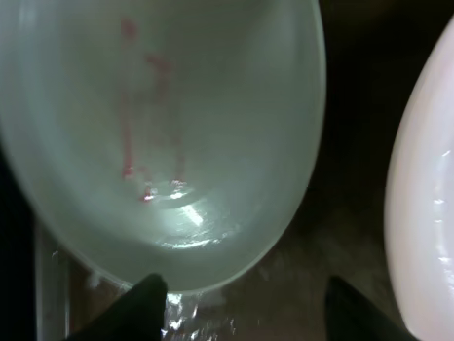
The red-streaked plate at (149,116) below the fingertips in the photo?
No.

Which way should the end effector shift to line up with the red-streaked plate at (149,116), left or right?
Left!

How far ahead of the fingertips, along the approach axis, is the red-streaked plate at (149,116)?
About 0.099 metres.

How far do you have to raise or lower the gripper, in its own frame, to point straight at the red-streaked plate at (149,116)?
Just 0.028 metres up.

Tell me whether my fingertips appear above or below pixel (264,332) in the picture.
The fingertips appear above pixel (264,332) in the picture.

